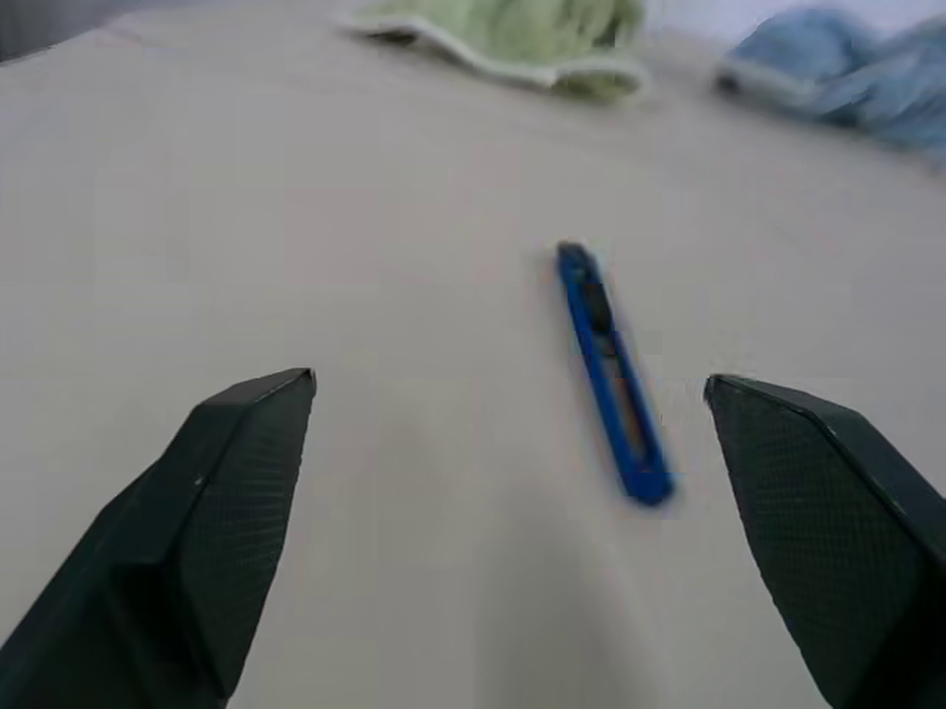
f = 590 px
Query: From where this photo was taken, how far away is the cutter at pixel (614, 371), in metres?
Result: Roughly 0.204 metres from the viewpoint.
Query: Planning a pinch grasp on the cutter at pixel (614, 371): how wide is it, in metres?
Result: roughly 0.017 metres
